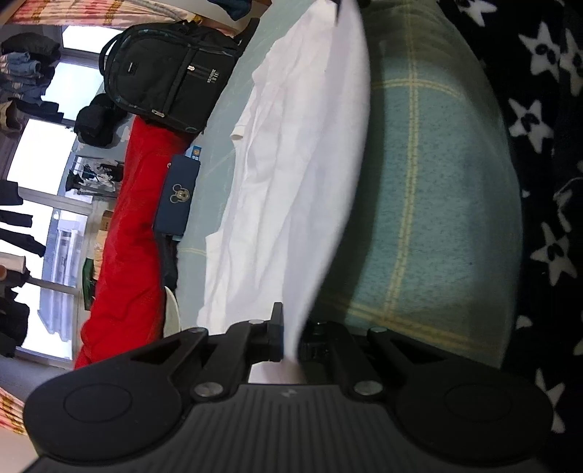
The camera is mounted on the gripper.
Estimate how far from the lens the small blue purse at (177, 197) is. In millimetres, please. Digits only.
615

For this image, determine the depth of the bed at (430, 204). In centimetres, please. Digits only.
12.1

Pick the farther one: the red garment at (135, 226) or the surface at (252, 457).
red garment at (135, 226)

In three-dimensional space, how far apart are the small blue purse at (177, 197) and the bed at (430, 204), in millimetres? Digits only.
606

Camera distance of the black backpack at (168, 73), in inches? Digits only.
24.1

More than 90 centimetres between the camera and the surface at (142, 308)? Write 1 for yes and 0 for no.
0

